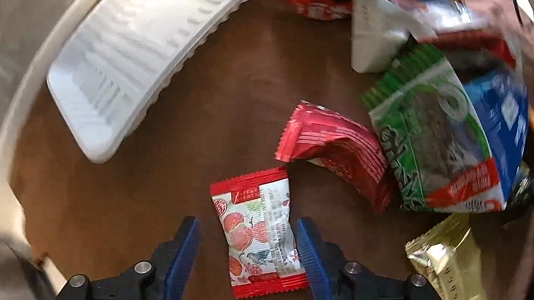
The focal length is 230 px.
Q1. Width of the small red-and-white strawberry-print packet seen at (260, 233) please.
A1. About 3.6 cm

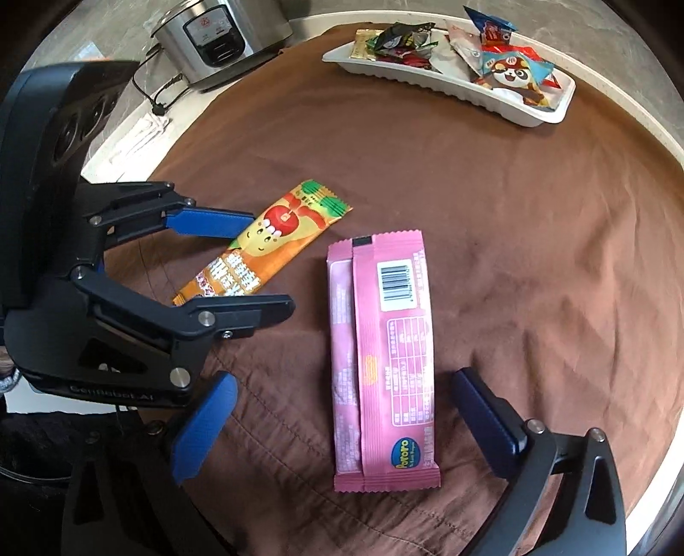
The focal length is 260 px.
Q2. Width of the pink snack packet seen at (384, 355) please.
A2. About 4.4 cm

